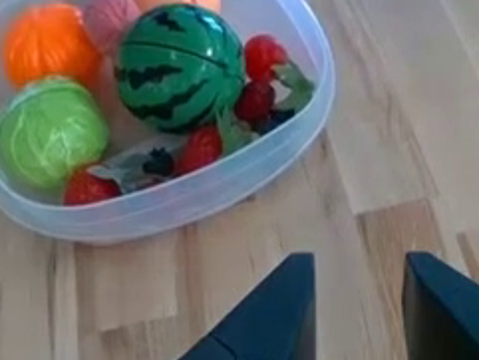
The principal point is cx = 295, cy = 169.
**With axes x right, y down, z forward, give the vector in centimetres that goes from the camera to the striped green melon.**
(-5.4, -4.2, 28.1)

